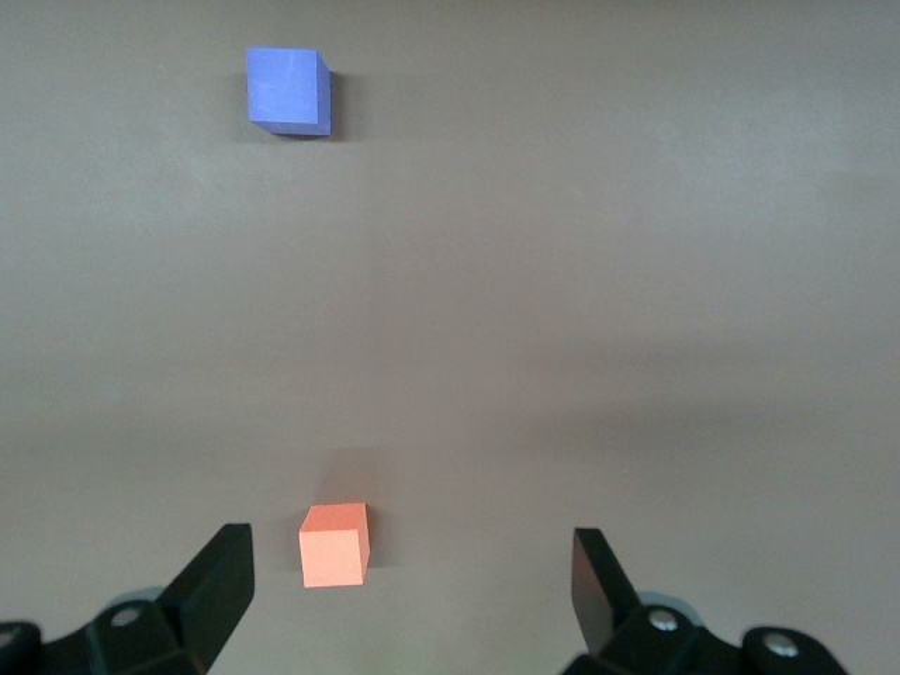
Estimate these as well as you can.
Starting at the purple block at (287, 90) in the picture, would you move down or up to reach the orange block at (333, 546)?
Down.
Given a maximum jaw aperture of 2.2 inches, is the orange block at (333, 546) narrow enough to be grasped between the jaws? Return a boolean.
False
